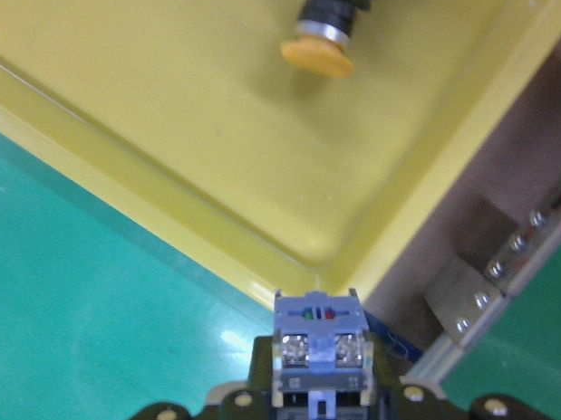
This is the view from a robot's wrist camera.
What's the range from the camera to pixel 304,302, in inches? 5.8 inches
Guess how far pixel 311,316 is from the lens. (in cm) 14.1 centimeters
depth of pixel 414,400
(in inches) 4.3 inches
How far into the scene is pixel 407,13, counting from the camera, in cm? 23.6 centimeters
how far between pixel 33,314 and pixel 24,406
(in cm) 8.0 centimeters
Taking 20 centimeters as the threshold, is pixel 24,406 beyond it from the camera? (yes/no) yes
